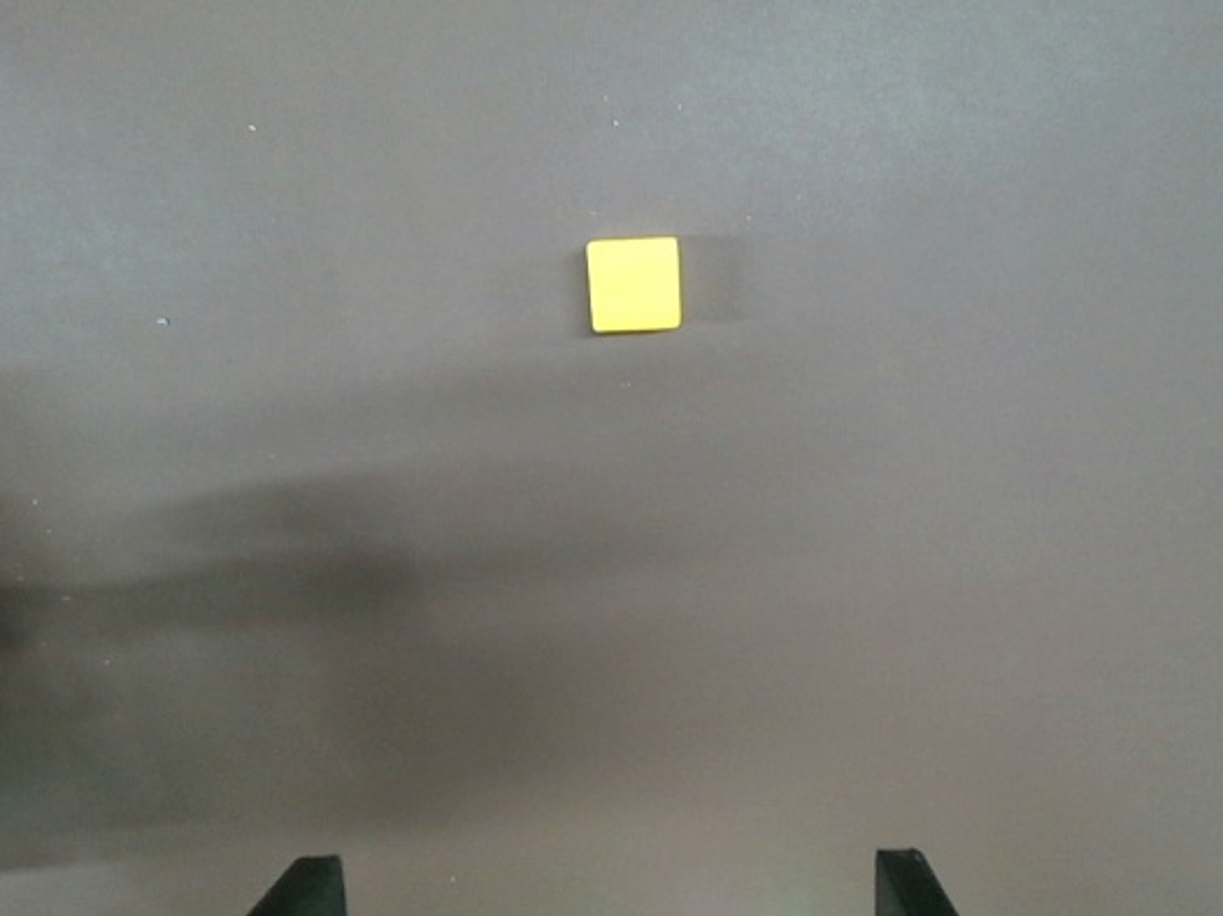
Operator: teleop here, will the block fit between the pads at 23 mm open? Write 1 for yes and 0 for no.
Robot: 0
